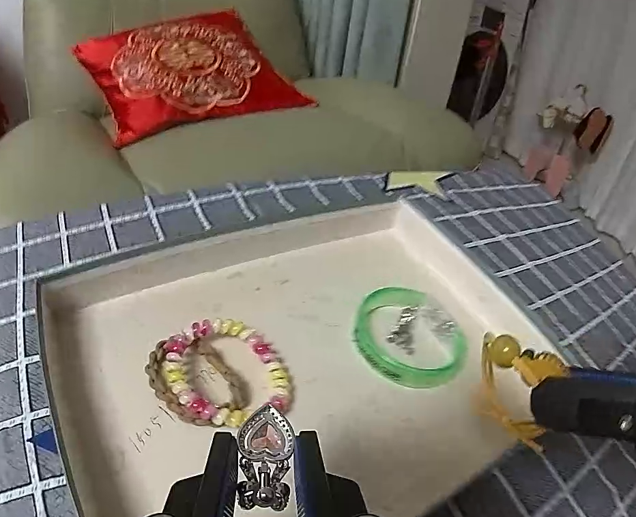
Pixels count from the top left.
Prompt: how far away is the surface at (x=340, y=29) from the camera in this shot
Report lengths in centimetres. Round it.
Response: ~113 centimetres.

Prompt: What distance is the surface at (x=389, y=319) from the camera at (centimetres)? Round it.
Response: ~24 centimetres.

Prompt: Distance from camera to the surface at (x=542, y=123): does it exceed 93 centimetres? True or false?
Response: True.

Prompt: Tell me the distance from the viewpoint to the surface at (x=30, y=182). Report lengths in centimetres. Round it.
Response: ~44 centimetres.

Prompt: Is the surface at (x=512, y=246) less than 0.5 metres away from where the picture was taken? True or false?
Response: True.

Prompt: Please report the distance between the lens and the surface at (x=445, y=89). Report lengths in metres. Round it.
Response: ~1.29 metres.

